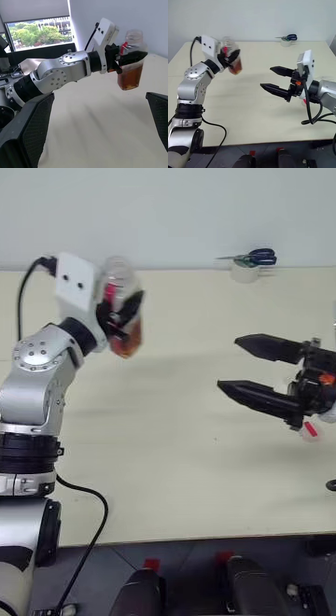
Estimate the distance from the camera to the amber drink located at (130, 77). roughly 35.1 cm
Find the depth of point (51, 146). roughly 33.5 cm
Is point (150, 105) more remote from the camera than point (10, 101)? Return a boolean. false
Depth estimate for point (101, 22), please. roughly 27.1 cm
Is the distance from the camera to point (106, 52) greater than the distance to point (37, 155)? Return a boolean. true
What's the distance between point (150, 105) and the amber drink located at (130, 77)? roughly 26.5 cm
